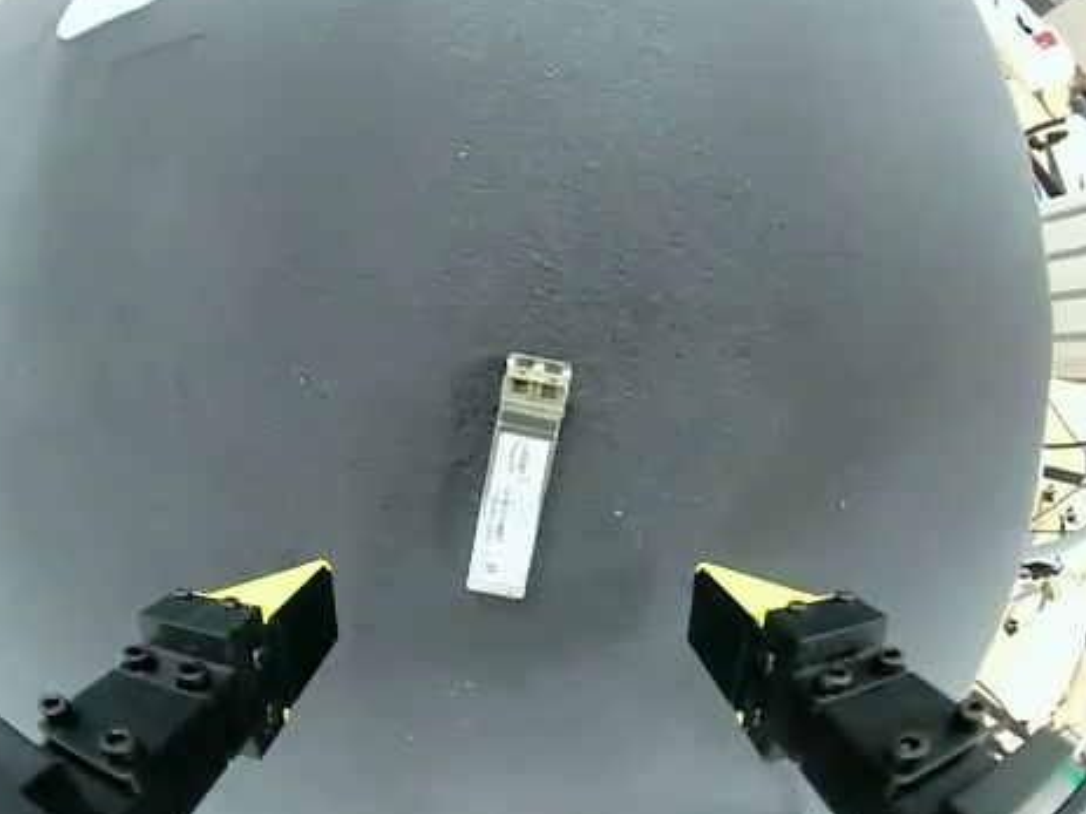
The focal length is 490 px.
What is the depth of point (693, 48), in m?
0.11
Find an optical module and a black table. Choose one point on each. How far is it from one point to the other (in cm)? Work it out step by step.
Optical module: pixel (519, 479), depth ~ 10.7 cm
Black table: pixel (674, 170), depth ~ 10.8 cm
Difference across the image ~ 8.3 cm
Depth difference = 10.8 - 10.7 = 0.1 cm
Distance = sqrt(difference across the image**2 + depth difference**2) = sqrt(8.3**2 + 0.1**2) = 8.3 cm
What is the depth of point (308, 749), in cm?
11.2
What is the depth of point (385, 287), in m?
0.11
